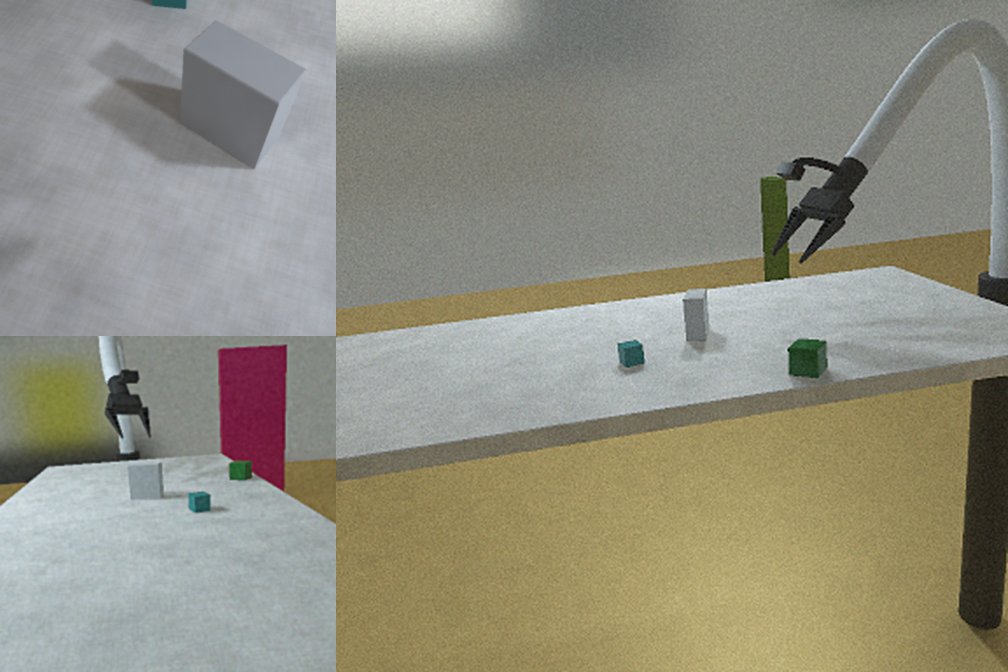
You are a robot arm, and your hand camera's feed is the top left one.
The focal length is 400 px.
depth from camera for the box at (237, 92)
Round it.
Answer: 23 centimetres, roughly.
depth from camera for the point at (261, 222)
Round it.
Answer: 26 centimetres, roughly.
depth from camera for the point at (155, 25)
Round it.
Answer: 35 centimetres, roughly.
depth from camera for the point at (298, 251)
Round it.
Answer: 25 centimetres, roughly.
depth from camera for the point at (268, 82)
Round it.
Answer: 22 centimetres, roughly.
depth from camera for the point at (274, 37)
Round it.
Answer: 34 centimetres, roughly.
